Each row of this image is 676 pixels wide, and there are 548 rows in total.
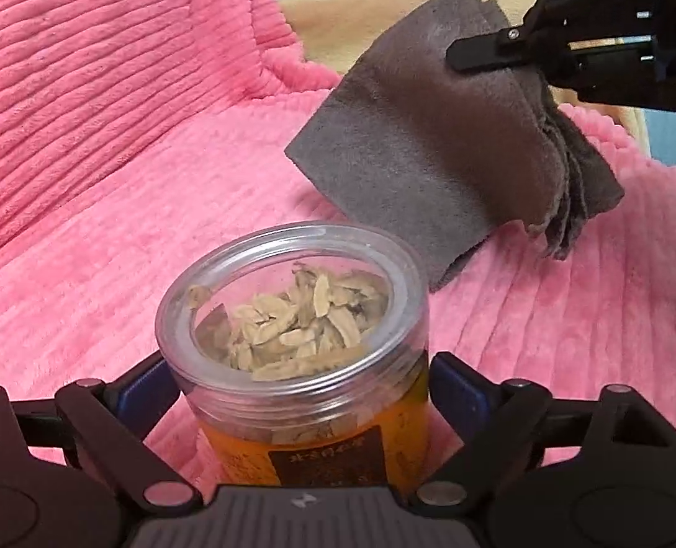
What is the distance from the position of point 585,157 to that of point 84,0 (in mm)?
518

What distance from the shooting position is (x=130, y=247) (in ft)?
1.296

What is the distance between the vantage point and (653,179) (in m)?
0.380

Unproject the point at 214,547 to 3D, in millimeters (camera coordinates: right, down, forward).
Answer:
(-15, 35, 52)

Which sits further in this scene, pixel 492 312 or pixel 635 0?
pixel 492 312

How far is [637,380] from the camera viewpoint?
8.46 inches

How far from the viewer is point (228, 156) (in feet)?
1.707

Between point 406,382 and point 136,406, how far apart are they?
0.227ft

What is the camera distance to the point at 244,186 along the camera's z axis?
18.08 inches

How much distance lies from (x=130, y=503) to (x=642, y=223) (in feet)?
1.269

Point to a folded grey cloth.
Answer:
(436, 131)

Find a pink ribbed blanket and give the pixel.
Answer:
(27, 125)

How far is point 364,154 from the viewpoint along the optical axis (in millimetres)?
269

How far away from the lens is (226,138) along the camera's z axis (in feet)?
1.860

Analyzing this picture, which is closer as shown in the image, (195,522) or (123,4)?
(195,522)

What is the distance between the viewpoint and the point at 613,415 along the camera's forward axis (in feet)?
0.266

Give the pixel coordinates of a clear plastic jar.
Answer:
(300, 328)

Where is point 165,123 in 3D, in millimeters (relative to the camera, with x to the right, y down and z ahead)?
(-226, -198, 583)

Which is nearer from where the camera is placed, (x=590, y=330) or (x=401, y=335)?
(x=401, y=335)

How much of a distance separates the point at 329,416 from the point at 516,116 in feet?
0.564
